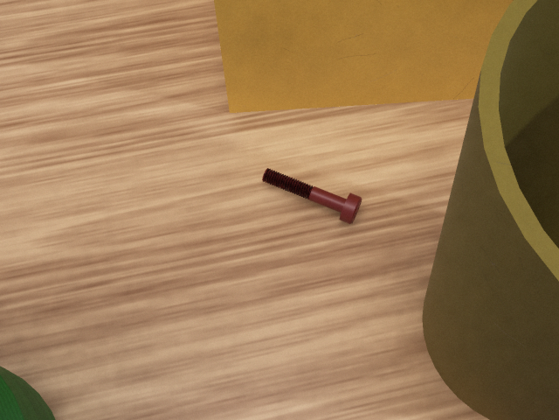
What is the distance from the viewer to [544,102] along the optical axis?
5.46 inches

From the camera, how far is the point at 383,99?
221mm

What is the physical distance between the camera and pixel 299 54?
19.7 cm

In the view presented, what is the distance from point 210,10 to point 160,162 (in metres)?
0.070

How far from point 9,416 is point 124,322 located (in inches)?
1.92

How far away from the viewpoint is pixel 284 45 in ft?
0.633

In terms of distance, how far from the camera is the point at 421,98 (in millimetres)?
223

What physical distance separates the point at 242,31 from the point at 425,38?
0.188 ft

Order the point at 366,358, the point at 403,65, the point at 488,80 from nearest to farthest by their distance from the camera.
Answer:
the point at 488,80, the point at 366,358, the point at 403,65

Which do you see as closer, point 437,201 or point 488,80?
point 488,80

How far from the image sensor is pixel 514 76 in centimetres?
12.0

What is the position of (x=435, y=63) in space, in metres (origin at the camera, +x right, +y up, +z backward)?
(0.051, 0.048, -0.205)

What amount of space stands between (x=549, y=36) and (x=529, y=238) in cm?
5.3

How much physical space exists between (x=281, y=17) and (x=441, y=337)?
100 millimetres

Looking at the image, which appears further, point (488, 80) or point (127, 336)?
point (127, 336)

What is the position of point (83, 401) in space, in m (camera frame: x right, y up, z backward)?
(-0.057, -0.055, -0.179)

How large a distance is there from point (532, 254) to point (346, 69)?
0.433 ft

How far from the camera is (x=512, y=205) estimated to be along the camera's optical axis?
0.086 metres

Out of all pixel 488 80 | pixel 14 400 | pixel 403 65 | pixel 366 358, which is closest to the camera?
pixel 488 80

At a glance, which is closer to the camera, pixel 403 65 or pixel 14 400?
pixel 14 400

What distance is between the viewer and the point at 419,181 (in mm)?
210

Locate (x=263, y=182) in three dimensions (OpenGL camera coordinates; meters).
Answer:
(-0.005, 0.009, -0.210)

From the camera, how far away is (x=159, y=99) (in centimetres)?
22.6
